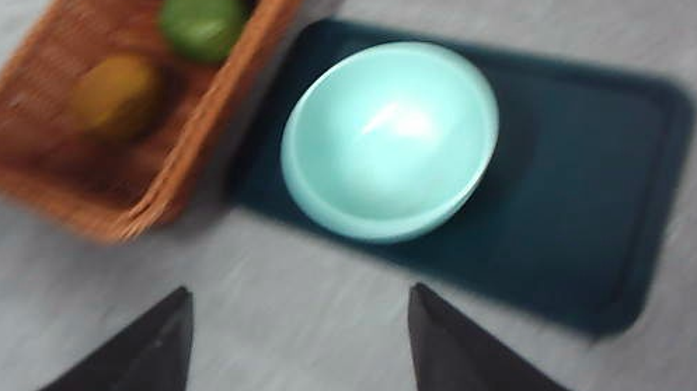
Can you see if the dark rectangular plate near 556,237 is left of the fingertips?
nope
left or right of the jaws: the teal-green bowl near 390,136
right
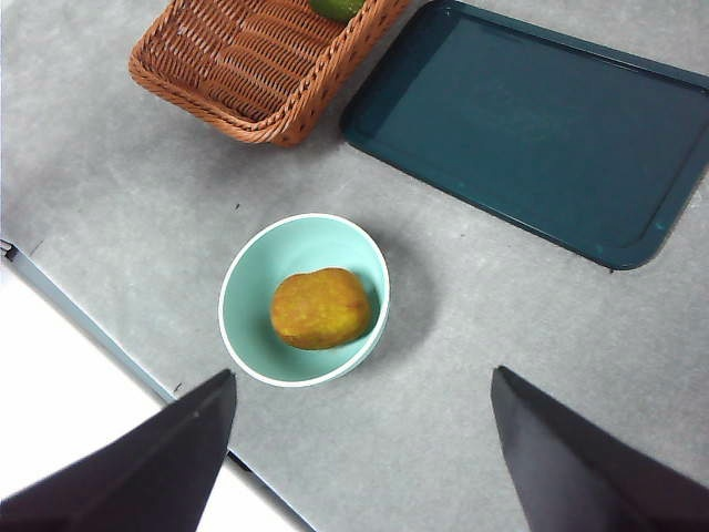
Can you see if the fruit near 321,310 is left of the fingertips?
yep
left or right of the jaws: the teal-green bowl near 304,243
left
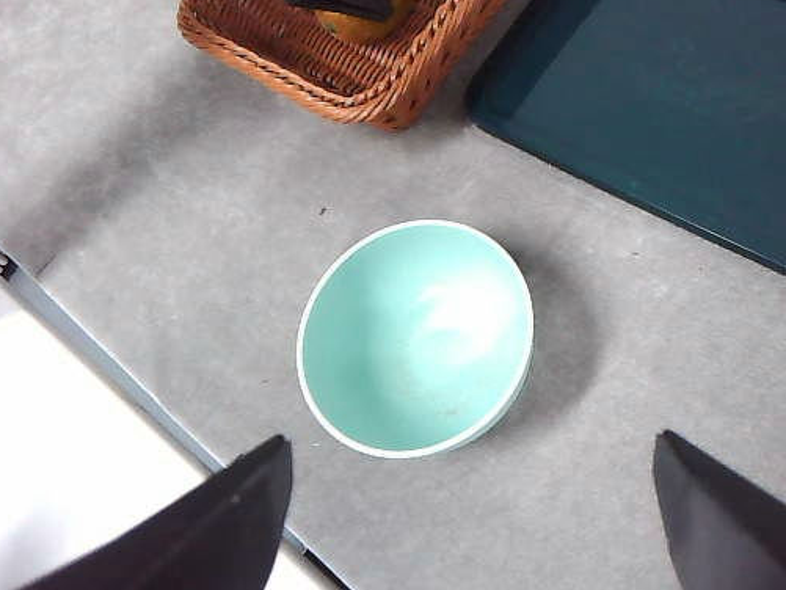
Can you see if the dark tray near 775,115 is left of the fingertips?
nope
